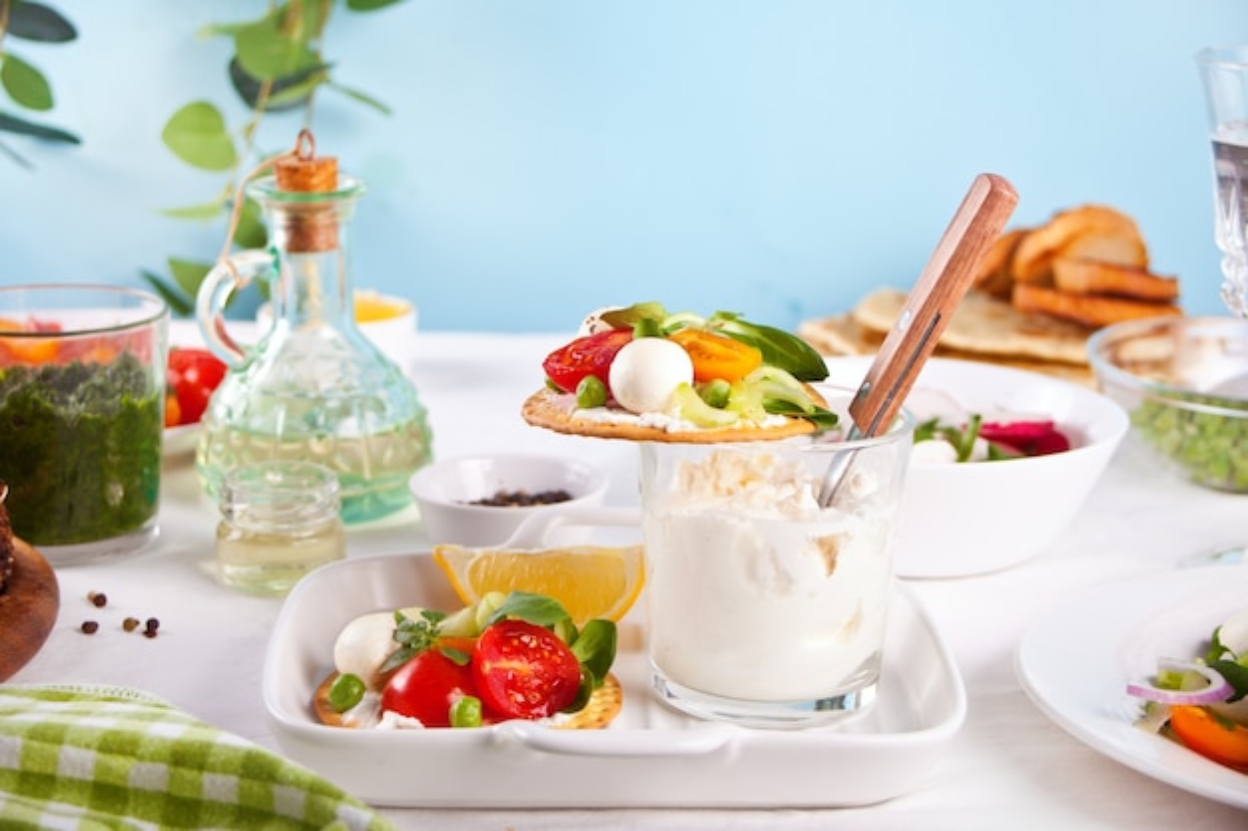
Can you tell how far the drinking glass with white cream is from the camera?
Answer: 79.1 cm.
Please tell me the depth of the glass bottle with cork at (308, 351) as seen from the camera.
Answer: 102.7 cm.
Depth reading at the surface at (357, 676)?
Answer: 81.6 cm.
Please determine how far apart the white serving tray at (611, 752) and the round crispbread cracker at (577, 720) are.
Answer: 5.0 cm.
How much distance lies between the drinking glass with white cream at (768, 574) and the cracker with toppings at (680, 379), point to point?
Answer: 6.6 cm.
